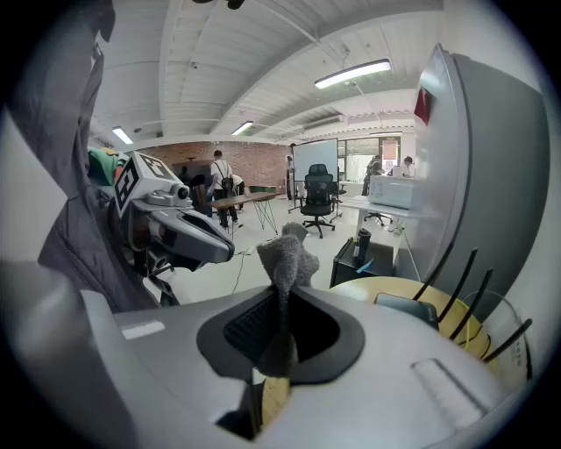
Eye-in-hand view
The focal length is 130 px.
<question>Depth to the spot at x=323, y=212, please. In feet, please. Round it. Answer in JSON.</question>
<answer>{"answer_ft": 7}</answer>
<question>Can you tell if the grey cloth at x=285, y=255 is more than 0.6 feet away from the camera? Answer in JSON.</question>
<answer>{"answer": false}</answer>
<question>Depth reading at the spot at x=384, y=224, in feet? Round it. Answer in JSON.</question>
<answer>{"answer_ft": 8}</answer>
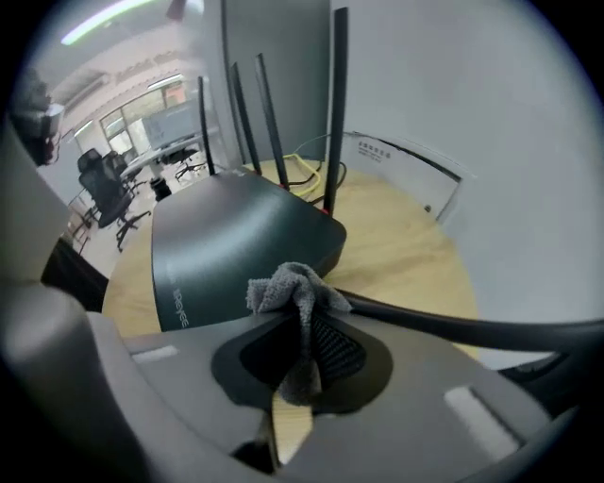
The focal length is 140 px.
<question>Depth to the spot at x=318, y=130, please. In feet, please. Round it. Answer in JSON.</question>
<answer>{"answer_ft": 2}</answer>
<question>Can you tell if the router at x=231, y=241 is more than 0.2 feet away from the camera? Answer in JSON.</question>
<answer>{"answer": true}</answer>
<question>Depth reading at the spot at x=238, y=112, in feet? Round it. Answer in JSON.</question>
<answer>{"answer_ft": 1}</answer>
